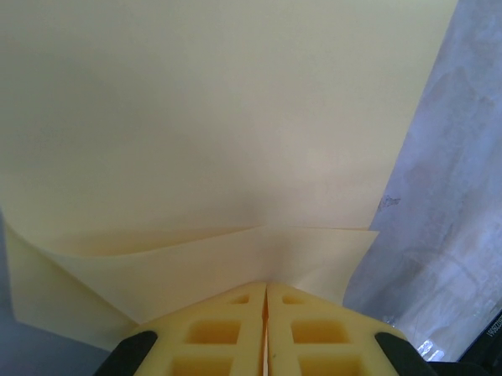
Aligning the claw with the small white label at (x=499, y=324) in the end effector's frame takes 23 cm to the right and 20 cm down.
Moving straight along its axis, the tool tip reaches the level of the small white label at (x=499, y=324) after 16 cm.
